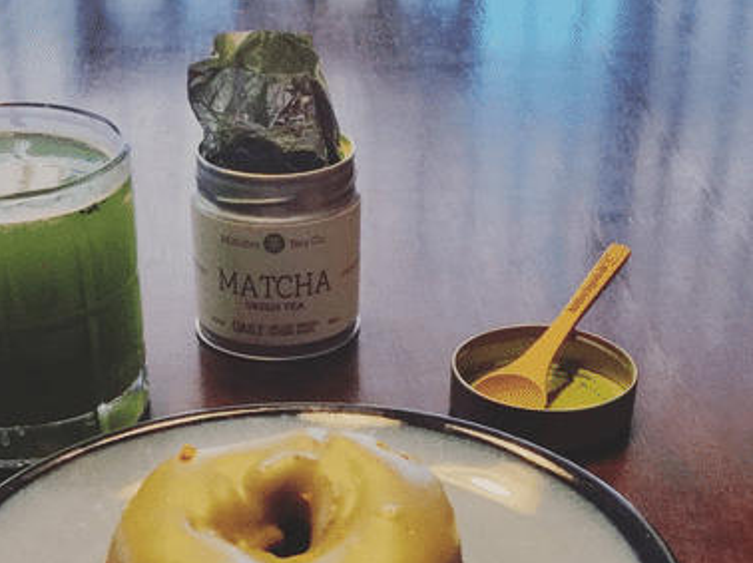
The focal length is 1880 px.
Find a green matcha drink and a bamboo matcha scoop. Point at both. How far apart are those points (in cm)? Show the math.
Green matcha drink: pixel (4, 277), depth ≈ 57.1 cm
Bamboo matcha scoop: pixel (548, 345), depth ≈ 62.6 cm
Difference across the image ≈ 17.4 cm
Depth difference = 62.6 - 57.1 = 5.5 cm
Distance = √(difference across the image² + depth difference²) = √(17.4² + 5.5²) = 18.2 cm
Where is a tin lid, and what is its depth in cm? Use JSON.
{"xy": [570, 390], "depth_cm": 62.8}
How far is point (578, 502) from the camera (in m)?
0.541
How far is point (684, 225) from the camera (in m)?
0.750
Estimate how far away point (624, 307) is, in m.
0.687
